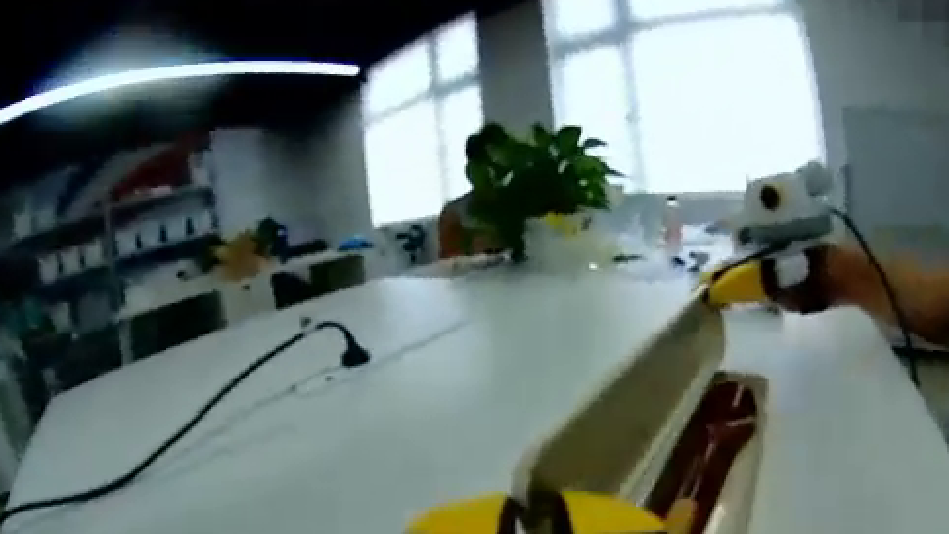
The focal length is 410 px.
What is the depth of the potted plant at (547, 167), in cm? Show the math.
Physical span ≈ 37.1 cm
Opposite edges: (470, 213), (597, 139)
Span in pixels = sqrt((597 - 470)^2 + (213 - 139)^2) = 147 px
Depth = focal length * physical span / span in pixels = 410 * 37.1 / 147 = 103.5 cm
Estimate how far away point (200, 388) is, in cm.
41.4
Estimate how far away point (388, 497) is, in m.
0.228
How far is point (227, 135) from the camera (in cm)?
344.6
